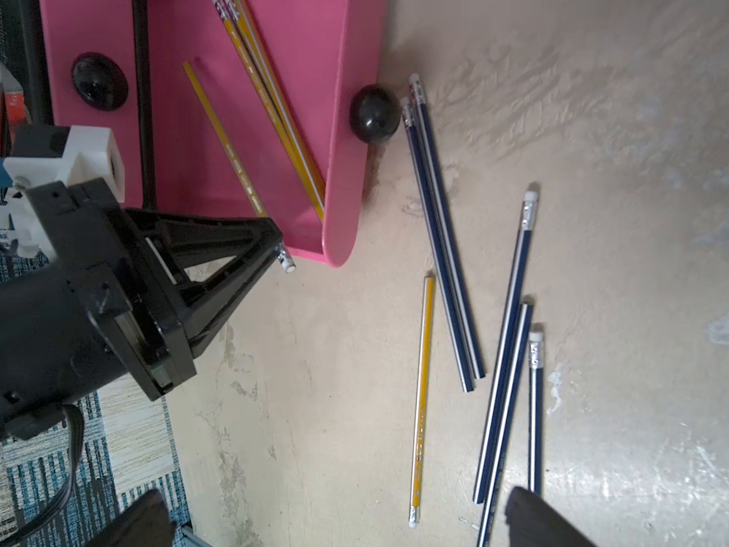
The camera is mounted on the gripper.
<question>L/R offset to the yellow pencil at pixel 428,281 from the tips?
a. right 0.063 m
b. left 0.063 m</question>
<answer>a</answer>
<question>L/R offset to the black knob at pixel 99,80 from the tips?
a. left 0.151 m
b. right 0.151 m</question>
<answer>a</answer>
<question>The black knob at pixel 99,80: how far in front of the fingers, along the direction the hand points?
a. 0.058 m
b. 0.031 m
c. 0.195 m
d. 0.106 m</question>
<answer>c</answer>
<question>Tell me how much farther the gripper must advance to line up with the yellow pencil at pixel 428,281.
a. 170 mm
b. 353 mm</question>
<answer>a</answer>
